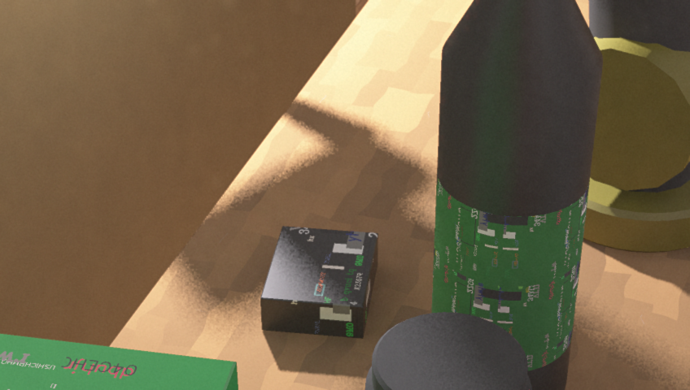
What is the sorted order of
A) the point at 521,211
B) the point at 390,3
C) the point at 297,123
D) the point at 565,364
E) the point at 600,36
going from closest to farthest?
the point at 521,211, the point at 565,364, the point at 600,36, the point at 297,123, the point at 390,3

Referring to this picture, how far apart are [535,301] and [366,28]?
0.540m

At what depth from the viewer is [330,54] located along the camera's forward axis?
48.62 inches

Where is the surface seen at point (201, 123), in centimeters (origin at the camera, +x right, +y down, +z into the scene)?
(-17.6, -8.8, 167.2)

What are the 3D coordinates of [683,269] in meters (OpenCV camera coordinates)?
(0.240, 0.053, 0.967)

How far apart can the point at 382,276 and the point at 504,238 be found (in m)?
0.212

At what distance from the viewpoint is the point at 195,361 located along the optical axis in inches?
17.80

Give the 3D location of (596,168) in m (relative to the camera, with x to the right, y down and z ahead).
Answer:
(0.179, -0.019, 0.970)

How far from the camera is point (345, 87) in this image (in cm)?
118.4

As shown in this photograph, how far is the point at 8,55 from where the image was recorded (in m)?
1.220

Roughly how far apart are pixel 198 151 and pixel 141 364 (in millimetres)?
1240

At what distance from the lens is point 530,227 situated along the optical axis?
2.485ft

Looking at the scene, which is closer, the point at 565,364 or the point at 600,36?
the point at 565,364

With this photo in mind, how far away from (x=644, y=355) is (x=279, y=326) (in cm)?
24.1

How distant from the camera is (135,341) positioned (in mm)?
905

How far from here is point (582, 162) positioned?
0.752 meters

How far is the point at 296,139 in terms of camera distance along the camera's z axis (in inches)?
43.87

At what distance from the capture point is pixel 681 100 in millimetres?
907

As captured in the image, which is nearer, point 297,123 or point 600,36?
point 600,36

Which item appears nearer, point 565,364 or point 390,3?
point 565,364

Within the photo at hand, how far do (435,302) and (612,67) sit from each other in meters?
0.218

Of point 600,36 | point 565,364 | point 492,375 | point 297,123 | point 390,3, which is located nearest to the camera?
point 492,375

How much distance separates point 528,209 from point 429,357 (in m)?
0.105
